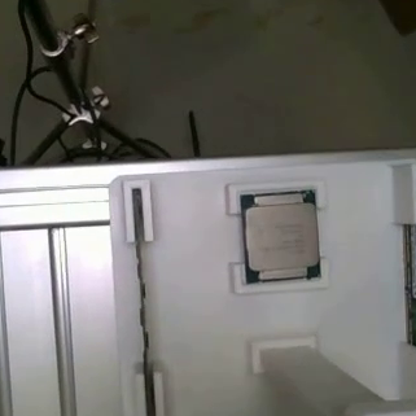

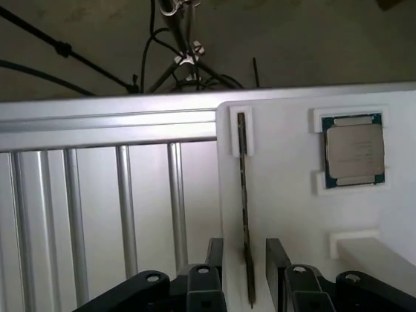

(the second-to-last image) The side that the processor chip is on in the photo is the right.
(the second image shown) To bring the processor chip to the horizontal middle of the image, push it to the left.
